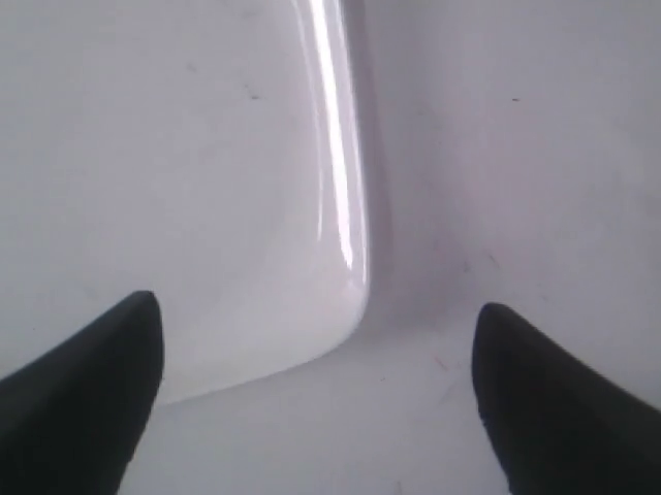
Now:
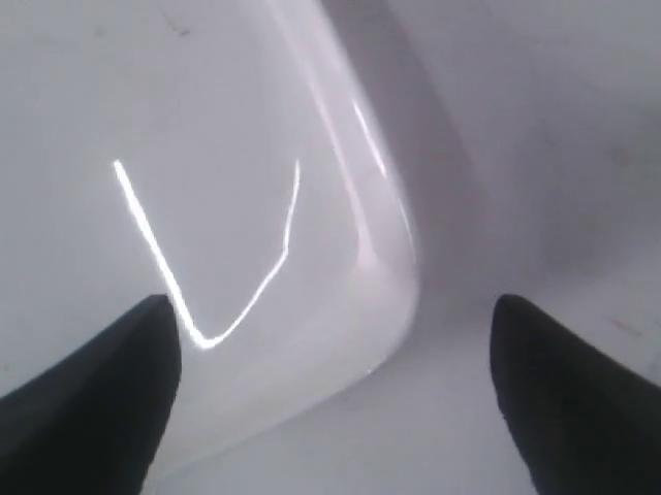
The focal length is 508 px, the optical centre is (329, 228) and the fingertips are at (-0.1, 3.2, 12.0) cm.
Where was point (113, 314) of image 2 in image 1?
[115, 296]
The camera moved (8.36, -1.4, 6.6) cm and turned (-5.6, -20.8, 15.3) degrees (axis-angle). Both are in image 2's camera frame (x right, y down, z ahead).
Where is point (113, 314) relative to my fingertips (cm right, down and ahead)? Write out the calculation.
In image 1: (115, 296)
Lens distortion: small
Without the rotation = (115, 296) rotated by (5.6, 20.8, -15.3) degrees = (327, 269)
Disparity in x = 327 - 113 = 214 px
Pixels from centre = 327 - 329 = -2 px
Depth = (focal length * move right - pixels from centre * move ahead) / disparity = (508 * 8.36 - (-2) * 6.6) / 214 = (4246.88 - (-13.2)) / 214 = 4260.08 / 214 = 19.9 cm
Right of the camera = (x - centre x) * depth / focal length = (113 - 329) * 19.9 / 508 = -8.5 cm
Down from the camera = (y - centre y) * depth / focal length = (314 - 228) * 19.9 / 508 = 3.4 cm
Offset = (right, down, depth) - fingertips = (-8.5, 3.4, 19.9) - (-0.1, 3.2, 12.0) = (-8.4, 0.2, 7.9) cm
Would the fingertips close on that exact spot? no
